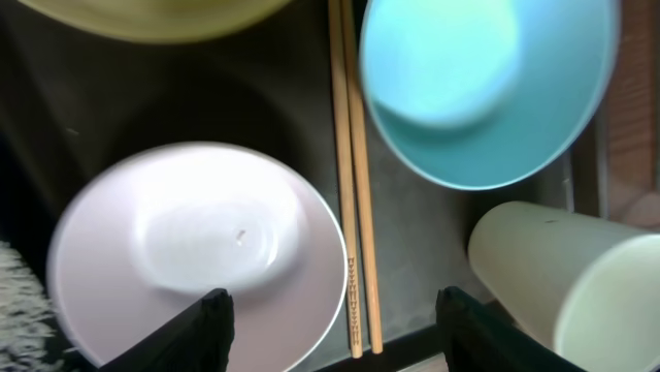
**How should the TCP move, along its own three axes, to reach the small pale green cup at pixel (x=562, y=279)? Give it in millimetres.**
It's 100 mm to the right, 27 mm down and 41 mm forward in the gripper's frame.

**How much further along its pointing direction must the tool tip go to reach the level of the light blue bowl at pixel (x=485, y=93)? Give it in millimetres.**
128 mm or so.

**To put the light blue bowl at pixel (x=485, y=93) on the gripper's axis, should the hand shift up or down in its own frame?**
To aim directly at the light blue bowl at pixel (x=485, y=93), the end effector must shift, in its own frame, up.

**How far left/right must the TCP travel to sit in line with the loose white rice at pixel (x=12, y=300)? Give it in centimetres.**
It's 16.6 cm to the left.

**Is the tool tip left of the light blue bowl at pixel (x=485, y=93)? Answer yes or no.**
Yes

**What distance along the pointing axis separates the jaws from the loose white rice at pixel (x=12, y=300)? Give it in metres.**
That'd be 0.058 m.

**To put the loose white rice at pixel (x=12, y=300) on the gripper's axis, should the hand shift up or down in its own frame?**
To aim directly at the loose white rice at pixel (x=12, y=300), the end effector must shift, in its own frame, down.

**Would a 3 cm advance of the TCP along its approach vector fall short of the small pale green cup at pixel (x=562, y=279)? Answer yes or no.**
Yes

